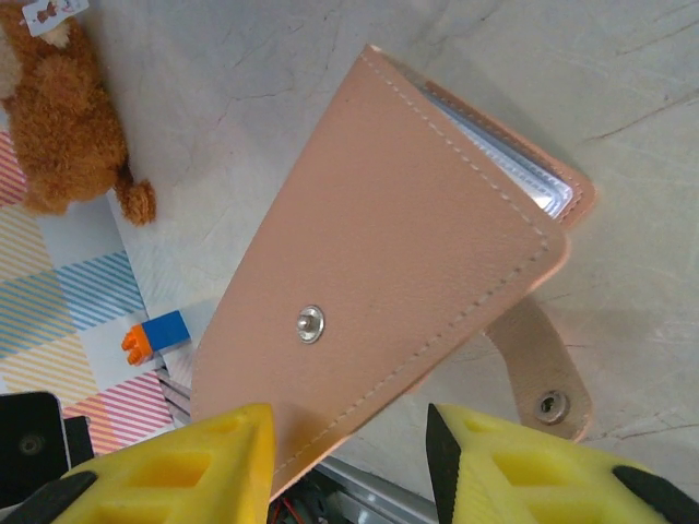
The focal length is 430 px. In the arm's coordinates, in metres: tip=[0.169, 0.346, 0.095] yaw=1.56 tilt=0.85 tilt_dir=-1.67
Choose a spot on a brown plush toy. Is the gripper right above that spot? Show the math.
Brown plush toy: pixel (66, 121)
Going straight down, the gripper lands at: (351, 425)
Error right in the image ≈ -0.396 m
Error up in the image ≈ 0.047 m
Image right, in the arm's axes = (cos(yaw), sin(yaw)) = (cos(1.56), sin(1.56)) = (0.011, 1.000)
Image up, in the arm's axes = (-sin(yaw), cos(yaw)) = (-1.000, 0.011)
Move = error right · image right + error up · image up = -0.396 · (0.011, 1.000) + 0.047 · (-1.000, 0.011) = (-0.051, -0.395) m
Goal = tip + move = (0.169, 0.346) + (-0.051, -0.395) = (0.118, -0.049) m
Length of the move = √((-0.051)² + (-0.395)²) = 0.398 m
Lined up (within 0.02 m)? 0.398 ≥ 0.02, so no
